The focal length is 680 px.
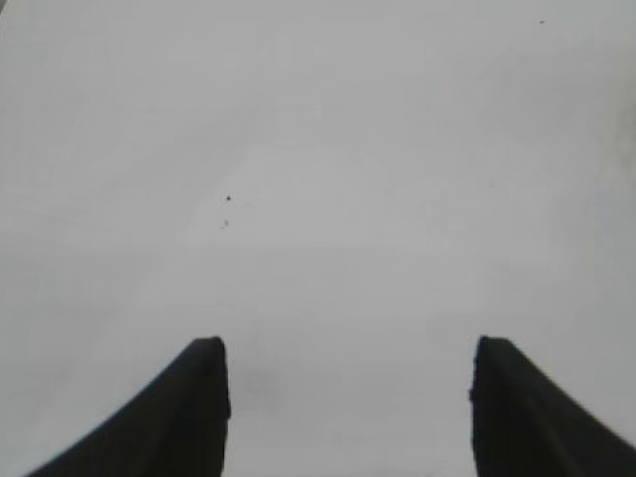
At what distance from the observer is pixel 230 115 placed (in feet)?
1.57

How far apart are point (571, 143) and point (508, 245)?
10.1 centimetres

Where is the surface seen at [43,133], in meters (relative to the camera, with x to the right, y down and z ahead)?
(-0.186, -0.072, 0.474)

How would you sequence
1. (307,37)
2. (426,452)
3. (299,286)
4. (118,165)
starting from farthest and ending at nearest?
(307,37), (118,165), (299,286), (426,452)

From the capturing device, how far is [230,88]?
1.621 ft

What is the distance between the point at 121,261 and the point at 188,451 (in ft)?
1.07

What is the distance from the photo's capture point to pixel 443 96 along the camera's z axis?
0.48 metres

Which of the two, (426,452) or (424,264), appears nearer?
(426,452)

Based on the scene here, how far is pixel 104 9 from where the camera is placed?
553 mm

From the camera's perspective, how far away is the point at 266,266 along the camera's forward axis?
1.321ft

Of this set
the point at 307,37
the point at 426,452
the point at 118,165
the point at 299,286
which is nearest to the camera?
the point at 426,452

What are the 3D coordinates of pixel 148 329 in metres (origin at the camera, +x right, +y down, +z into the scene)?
(-0.093, 0.051, 0.382)

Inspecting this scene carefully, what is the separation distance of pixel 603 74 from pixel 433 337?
10.20 inches

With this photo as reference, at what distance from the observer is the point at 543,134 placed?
1.503 ft

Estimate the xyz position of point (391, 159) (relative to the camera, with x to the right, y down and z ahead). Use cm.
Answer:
(4.9, -5.3, 44.9)

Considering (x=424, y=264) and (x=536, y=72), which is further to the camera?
(x=536, y=72)

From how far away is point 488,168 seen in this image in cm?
44.1

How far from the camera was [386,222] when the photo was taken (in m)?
0.42

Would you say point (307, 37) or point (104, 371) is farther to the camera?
point (307, 37)

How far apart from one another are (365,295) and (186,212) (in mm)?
126

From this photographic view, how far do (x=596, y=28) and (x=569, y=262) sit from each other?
230mm

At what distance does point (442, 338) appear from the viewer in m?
0.37

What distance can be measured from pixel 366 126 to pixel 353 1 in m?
0.14
